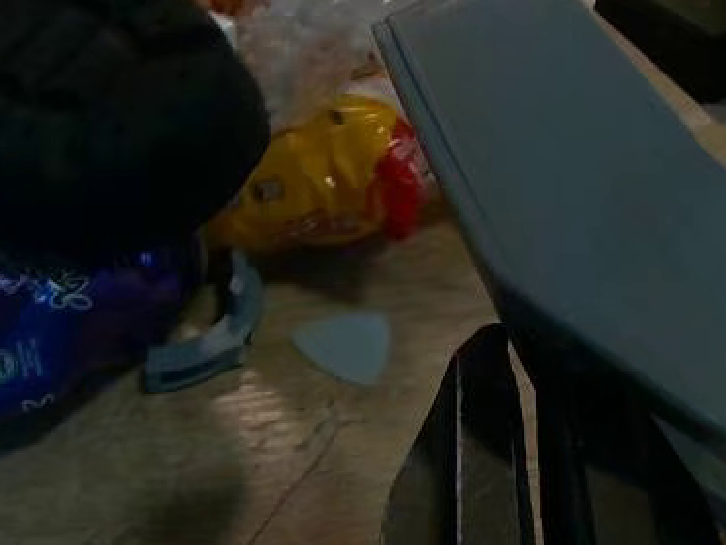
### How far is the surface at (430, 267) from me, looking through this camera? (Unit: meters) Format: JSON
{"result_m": 0.298}

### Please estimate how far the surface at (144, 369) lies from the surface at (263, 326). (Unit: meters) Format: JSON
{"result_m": 0.040}

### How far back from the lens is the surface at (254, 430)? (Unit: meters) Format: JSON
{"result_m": 0.237}

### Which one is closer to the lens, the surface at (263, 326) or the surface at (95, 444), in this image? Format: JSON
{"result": "surface at (95, 444)"}

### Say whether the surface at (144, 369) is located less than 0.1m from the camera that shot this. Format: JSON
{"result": false}

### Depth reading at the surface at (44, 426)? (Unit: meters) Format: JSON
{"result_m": 0.233}

